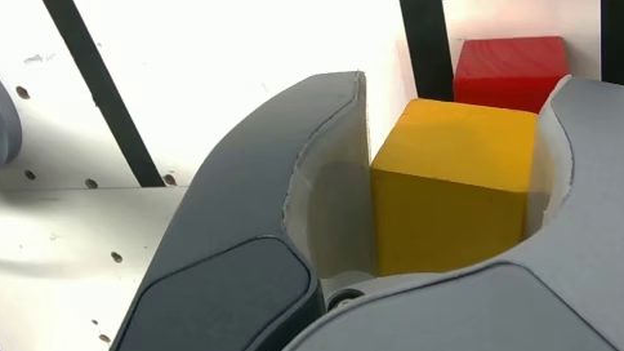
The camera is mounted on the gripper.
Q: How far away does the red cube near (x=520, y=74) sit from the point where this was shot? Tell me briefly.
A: It's roughly 7.1 inches from the lens.
